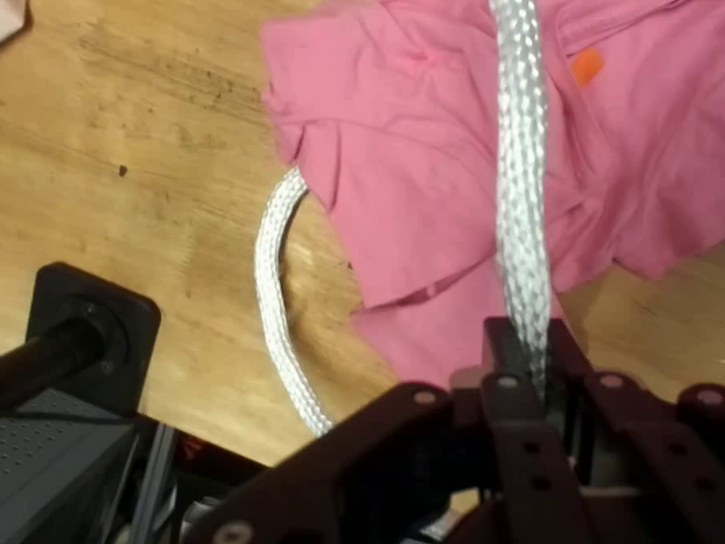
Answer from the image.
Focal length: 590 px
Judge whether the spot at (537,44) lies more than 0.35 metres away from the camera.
no
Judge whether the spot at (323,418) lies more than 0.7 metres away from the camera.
no
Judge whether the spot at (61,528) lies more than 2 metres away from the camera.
no
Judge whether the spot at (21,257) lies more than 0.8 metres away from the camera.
no
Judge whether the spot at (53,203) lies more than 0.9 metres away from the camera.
no
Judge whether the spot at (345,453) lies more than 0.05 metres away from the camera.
yes
